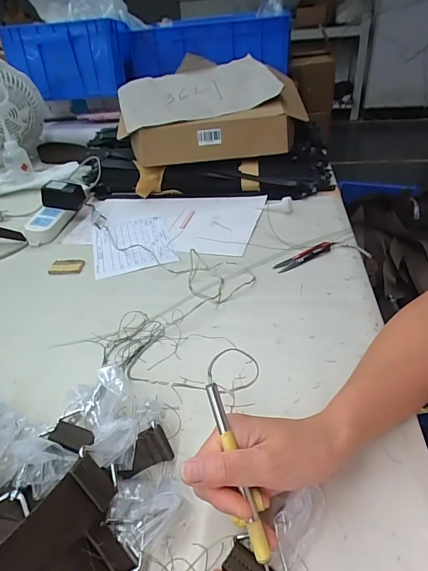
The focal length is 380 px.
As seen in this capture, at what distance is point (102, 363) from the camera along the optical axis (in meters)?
0.469

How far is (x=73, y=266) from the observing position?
0.660 meters

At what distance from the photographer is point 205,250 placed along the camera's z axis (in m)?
0.670

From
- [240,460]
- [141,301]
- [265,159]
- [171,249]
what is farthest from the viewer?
[265,159]

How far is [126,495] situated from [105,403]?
0.281 feet

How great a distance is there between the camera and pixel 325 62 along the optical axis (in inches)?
73.75

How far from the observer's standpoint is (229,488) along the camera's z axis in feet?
0.871

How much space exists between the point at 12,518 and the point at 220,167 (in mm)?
754

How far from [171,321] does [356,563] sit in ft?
1.054

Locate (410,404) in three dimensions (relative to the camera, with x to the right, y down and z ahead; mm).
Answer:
(182, 110, 356)

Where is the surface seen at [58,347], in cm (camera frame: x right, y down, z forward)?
(-20.4, 8.1, 50.4)

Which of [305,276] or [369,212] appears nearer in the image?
[305,276]

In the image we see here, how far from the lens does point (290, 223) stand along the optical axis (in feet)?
2.449

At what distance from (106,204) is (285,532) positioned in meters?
0.750

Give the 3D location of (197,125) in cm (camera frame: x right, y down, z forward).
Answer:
(-3.8, -35.7, 85.7)

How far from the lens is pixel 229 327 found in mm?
498

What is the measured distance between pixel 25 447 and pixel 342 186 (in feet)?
4.695

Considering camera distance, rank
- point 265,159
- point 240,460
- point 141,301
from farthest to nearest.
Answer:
point 265,159
point 141,301
point 240,460

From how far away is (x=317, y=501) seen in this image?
11.85 inches

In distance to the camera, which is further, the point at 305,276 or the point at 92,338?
the point at 305,276

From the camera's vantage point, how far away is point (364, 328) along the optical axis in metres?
0.472

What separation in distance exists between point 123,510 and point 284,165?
0.747m

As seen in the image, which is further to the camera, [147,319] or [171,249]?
[171,249]
